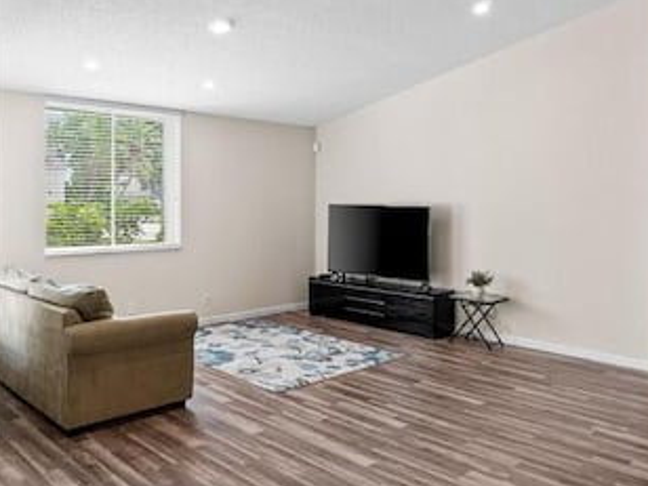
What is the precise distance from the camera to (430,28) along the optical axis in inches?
207

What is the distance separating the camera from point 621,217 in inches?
210

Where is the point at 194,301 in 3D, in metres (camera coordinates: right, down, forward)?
(-1.50, 0.66, 6.74)

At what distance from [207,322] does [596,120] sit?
4.39 metres

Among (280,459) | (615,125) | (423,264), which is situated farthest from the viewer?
(423,264)

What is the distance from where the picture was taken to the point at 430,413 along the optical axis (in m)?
4.09

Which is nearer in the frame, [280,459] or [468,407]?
[280,459]

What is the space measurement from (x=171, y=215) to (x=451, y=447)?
13.7ft

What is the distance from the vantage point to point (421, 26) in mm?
5173

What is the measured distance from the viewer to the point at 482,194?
6.26m

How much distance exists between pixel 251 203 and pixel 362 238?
4.67 feet

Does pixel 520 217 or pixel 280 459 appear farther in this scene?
pixel 520 217

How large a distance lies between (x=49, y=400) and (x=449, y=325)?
409 cm

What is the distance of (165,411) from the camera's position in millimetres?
3943

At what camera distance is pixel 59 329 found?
11.3 ft

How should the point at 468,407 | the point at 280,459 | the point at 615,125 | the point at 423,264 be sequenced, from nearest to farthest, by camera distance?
the point at 280,459, the point at 468,407, the point at 615,125, the point at 423,264

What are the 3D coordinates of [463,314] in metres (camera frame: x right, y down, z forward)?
(1.41, 0.72, 6.41)

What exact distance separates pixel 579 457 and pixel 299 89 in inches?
169

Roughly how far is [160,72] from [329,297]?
3302 millimetres

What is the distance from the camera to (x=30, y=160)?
17.5ft

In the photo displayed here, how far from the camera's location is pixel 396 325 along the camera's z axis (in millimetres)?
6552

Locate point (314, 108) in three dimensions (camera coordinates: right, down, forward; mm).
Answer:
(-141, -1613, 7079)

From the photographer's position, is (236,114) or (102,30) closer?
(102,30)
